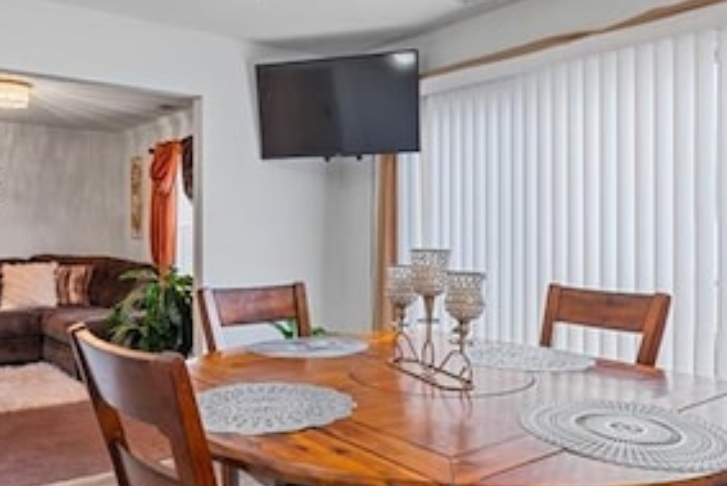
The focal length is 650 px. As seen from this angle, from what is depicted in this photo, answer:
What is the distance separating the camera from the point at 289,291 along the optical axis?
2.29 m

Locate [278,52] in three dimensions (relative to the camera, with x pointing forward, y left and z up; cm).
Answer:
(380, 53, 114)

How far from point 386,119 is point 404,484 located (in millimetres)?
2575

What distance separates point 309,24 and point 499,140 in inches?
46.2

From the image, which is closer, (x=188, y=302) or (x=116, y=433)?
(x=116, y=433)

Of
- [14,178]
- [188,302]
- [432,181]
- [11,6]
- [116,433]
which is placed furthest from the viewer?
[14,178]

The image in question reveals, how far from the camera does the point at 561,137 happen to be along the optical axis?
291 cm

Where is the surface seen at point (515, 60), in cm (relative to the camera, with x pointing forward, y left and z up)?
(297, -67, 83)

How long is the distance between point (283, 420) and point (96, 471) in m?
2.30

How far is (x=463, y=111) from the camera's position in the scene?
335 centimetres

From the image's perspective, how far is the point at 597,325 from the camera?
2.06 meters

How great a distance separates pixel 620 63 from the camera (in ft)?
8.78

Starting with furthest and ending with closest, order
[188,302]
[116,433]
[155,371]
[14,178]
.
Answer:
[14,178], [188,302], [116,433], [155,371]

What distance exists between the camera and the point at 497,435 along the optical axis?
1.19 meters

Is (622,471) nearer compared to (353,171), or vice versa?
(622,471)

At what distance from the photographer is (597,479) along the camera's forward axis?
989mm

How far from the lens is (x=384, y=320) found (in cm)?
367

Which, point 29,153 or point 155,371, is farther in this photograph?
point 29,153

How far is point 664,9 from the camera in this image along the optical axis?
97.8 inches

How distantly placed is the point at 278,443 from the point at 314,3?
8.07 ft

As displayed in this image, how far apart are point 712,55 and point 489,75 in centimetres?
96

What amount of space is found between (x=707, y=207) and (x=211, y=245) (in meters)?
2.38

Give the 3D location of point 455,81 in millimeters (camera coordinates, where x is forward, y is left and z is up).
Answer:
(3239, -441, 810)
